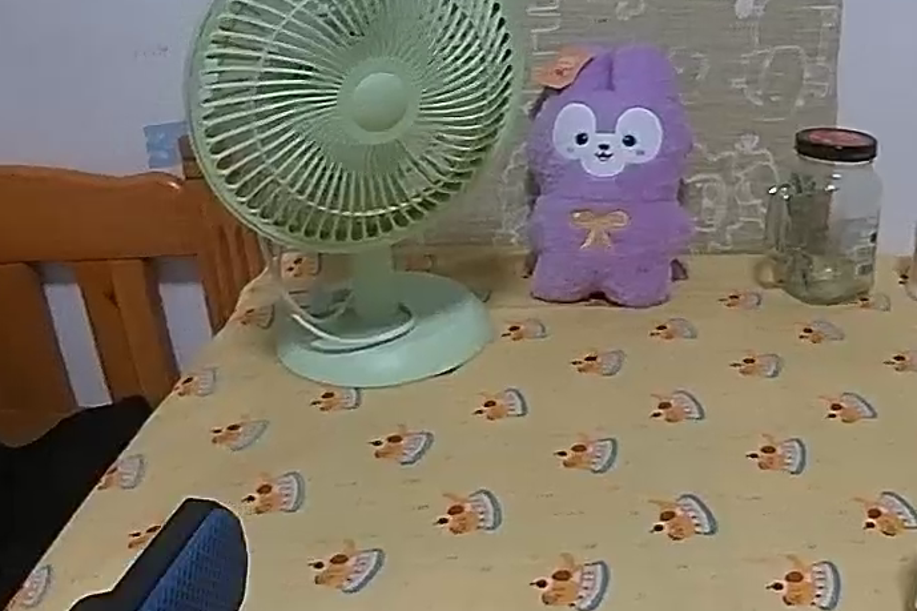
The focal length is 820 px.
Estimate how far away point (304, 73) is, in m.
0.445
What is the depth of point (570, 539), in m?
0.416
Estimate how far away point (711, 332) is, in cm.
63.7
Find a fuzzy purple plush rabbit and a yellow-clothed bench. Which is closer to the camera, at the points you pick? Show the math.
Fuzzy purple plush rabbit: at (608, 179), depth ≈ 65.9 cm
Yellow-clothed bench: at (572, 489), depth ≈ 45.8 cm
Compare the depths: 45.8 < 65.9
Closer: yellow-clothed bench
